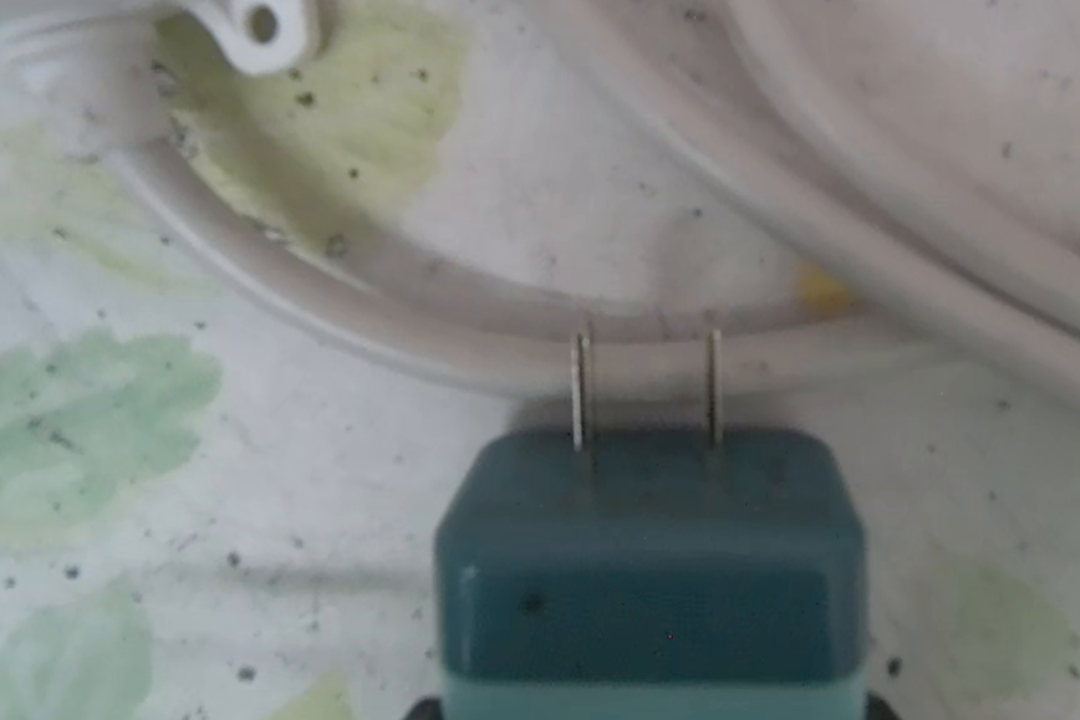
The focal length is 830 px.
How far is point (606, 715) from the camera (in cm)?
7.8
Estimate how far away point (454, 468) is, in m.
0.103
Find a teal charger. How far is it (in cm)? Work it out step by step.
Position in the image: (648, 561)
Opposite edges: (441, 697), (864, 695)
Size in the image = √((864 - 441)² + (697 - 695)²) = 423 px
Physical size ≈ 4.0 cm
Distance from the camera = focal length × physical size / size in the image = 830 × 4.0 / 423 = 7.8 cm
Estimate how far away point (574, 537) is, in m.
0.077
